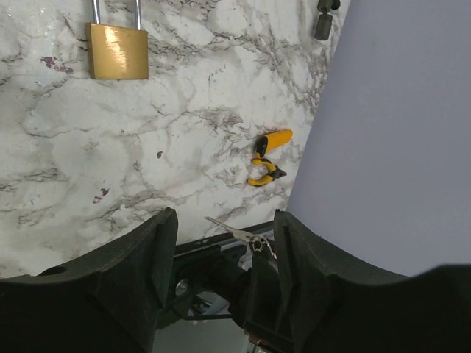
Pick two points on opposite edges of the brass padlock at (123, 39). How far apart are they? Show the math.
Real size ≈ 5.5 cm
Edges: (87, 39), (147, 39)
Size in the image = 147 - 87 = 60 px
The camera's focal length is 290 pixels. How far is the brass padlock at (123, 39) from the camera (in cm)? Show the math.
Distance = focal length × real size / size in the image = 290 × 5.5 / 60 = 26.6 cm
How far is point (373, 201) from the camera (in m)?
0.664
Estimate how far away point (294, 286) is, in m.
0.097
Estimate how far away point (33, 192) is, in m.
0.255
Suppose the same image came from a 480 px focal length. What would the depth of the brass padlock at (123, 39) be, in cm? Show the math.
Distance = focal length × real size / size in the image = 480 × 5.5 / 60 = 44.0 cm
